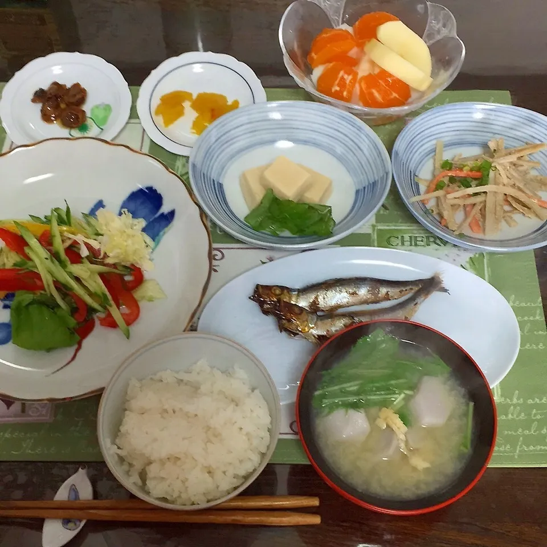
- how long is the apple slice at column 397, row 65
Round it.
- 0.06 m end to end.
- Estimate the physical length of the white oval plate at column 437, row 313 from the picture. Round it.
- Best guess, 0.21 m.
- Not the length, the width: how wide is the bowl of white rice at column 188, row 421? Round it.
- roughly 0.11 m
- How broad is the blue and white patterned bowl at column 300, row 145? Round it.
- It measures about 0.15 m.
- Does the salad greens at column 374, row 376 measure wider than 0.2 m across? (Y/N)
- N.
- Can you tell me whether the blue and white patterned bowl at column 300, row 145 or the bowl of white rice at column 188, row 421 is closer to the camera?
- Should be the bowl of white rice.
